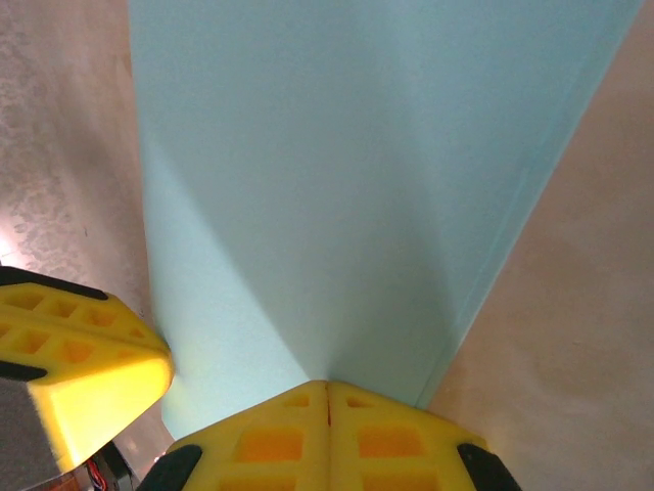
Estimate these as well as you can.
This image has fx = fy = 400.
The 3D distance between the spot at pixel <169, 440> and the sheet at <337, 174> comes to 19 centimetres.
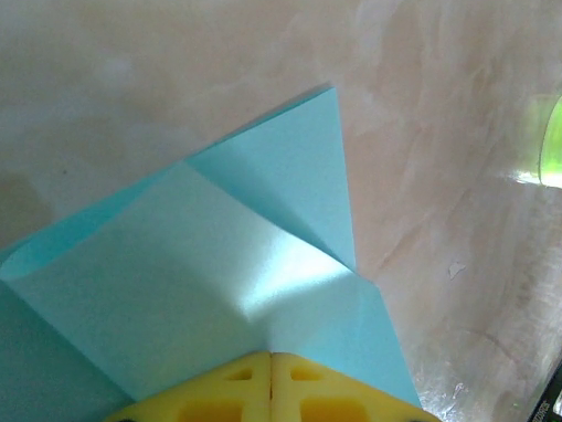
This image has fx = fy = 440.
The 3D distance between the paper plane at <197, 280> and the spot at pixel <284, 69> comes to 4 centimetres.
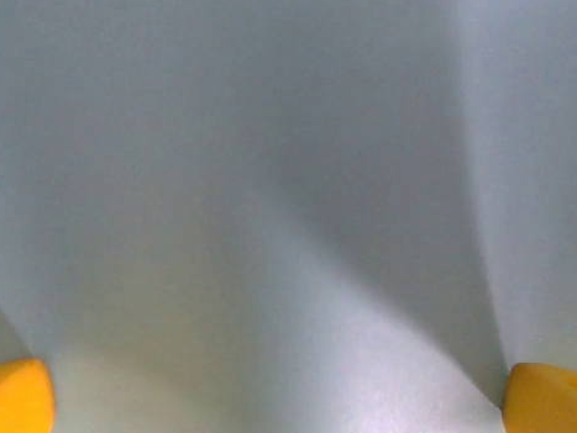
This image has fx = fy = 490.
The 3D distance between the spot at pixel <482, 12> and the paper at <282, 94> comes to 3 centimetres.
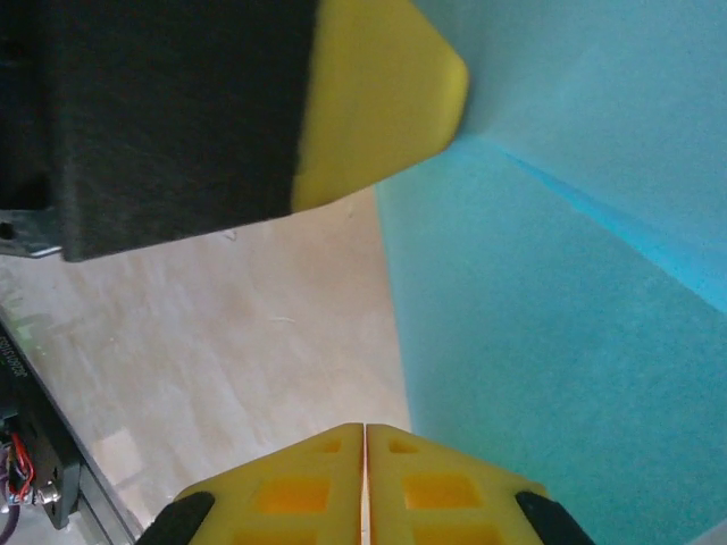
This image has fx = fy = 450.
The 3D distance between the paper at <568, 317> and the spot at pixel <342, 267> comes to 5 centimetres.
